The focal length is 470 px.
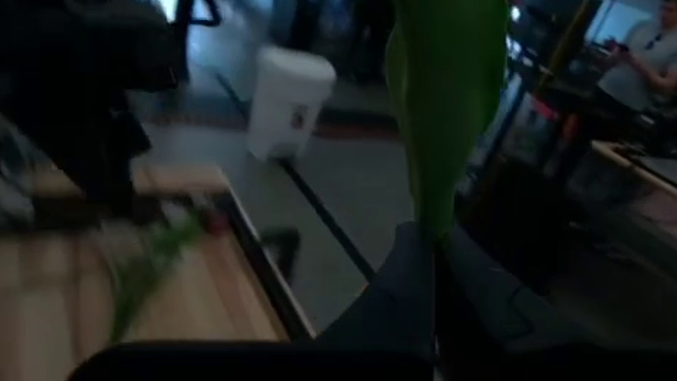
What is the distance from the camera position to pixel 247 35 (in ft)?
16.083

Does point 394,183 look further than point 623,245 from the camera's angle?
Yes

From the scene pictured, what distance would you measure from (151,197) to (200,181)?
0.117 metres

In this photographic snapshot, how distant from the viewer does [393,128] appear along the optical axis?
4145 mm

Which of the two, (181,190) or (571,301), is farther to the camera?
(571,301)

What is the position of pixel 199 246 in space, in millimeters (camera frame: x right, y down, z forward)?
(-220, 88, 779)

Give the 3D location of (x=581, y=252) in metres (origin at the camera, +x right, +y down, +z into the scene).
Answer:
(1.381, 0.353, 2.538)

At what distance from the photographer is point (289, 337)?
2.213 feet

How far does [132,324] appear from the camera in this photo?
0.620m

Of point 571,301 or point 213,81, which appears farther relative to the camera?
point 213,81

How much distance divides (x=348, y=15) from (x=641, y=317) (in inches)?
145.42

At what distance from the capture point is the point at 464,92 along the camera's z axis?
91mm

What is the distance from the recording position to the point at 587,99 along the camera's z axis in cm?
282.6

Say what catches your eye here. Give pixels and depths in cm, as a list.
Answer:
- broad smooth leaf (446, 42): 8.6 cm

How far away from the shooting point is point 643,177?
2205 millimetres

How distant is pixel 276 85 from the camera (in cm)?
265.9

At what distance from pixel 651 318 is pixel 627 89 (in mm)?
1547

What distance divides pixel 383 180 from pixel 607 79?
1763 mm
